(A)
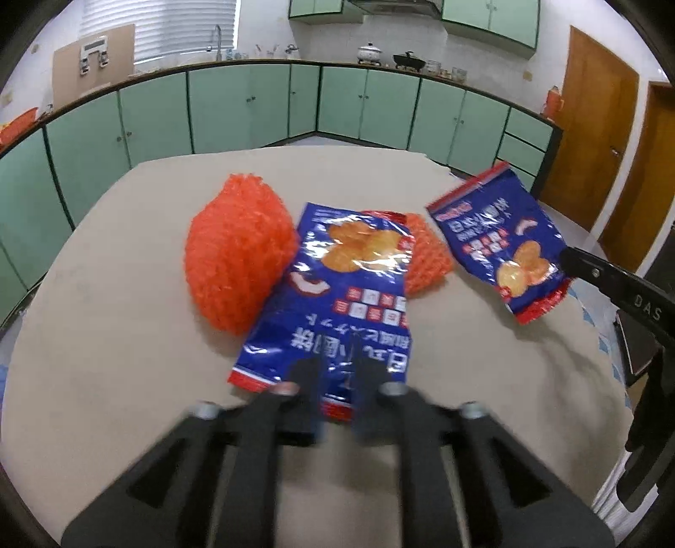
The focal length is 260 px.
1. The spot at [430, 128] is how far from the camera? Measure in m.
1.81
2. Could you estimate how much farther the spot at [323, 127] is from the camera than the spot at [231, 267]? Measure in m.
2.17
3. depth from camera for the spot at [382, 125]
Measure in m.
2.00
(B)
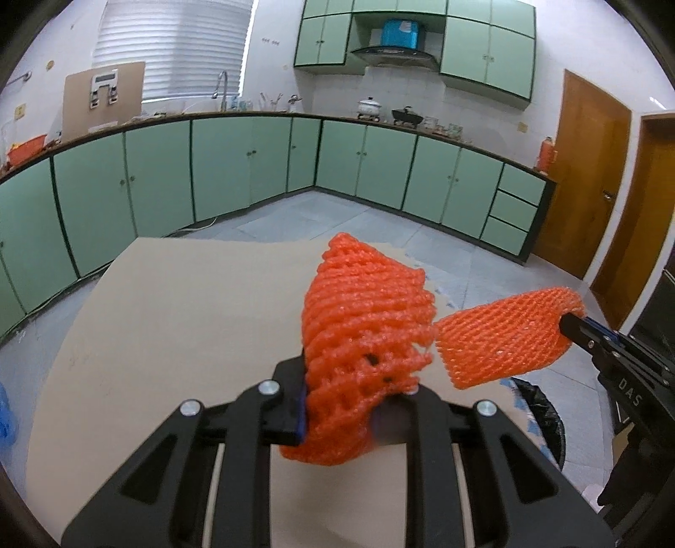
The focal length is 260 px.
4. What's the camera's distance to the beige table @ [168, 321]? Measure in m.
0.27
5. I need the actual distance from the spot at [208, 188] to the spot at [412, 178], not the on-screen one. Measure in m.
1.63
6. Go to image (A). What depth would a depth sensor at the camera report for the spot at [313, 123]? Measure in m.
2.26
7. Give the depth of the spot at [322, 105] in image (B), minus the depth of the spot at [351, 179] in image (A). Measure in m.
2.36
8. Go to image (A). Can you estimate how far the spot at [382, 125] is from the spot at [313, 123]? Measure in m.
0.72
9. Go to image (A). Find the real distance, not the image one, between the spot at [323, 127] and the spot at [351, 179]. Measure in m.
2.41
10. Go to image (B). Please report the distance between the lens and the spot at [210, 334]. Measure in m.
0.27
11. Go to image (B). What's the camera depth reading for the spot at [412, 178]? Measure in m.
2.07
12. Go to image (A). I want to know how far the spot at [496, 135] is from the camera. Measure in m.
1.55
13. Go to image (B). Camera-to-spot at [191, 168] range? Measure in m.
1.33
